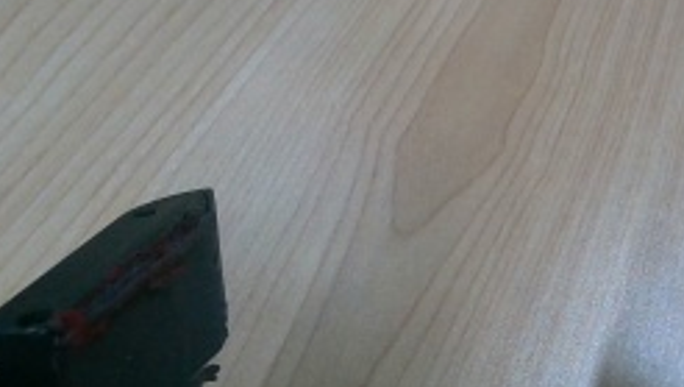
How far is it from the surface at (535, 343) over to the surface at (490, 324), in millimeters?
9mm
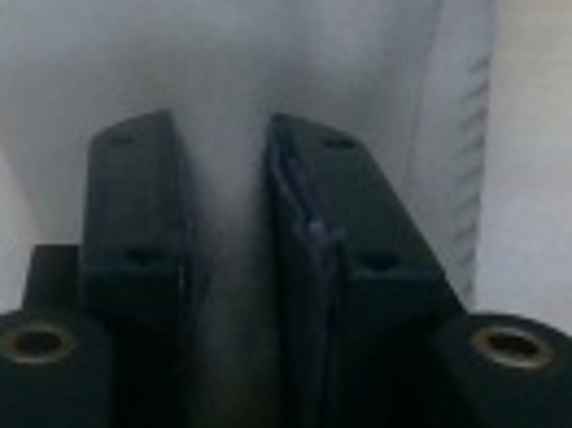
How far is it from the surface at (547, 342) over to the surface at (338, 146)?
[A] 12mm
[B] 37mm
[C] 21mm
B
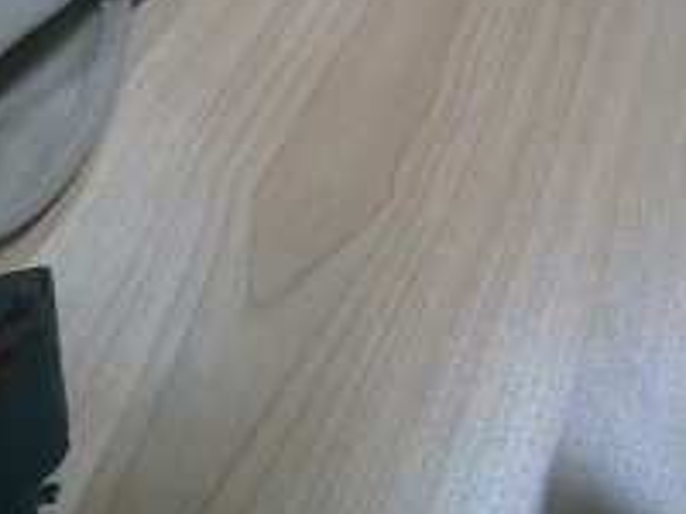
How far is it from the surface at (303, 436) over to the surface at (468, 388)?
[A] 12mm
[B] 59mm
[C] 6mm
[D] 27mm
D
